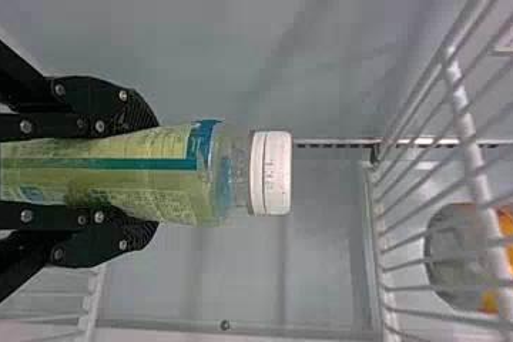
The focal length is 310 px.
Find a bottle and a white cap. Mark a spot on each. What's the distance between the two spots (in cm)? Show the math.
Bottle: pixel (177, 174), depth ≈ 13.2 cm
White cap: pixel (271, 143), depth ≈ 14.0 cm
Difference across the image ≈ 4.3 cm
Depth difference = 14.0 - 13.2 = 0.8 cm
Distance = √(difference across the image² + depth difference²) = √(4.3² + 0.8²) = 4.4 cm
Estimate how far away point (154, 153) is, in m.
0.135
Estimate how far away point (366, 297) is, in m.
0.313
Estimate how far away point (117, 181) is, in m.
0.139
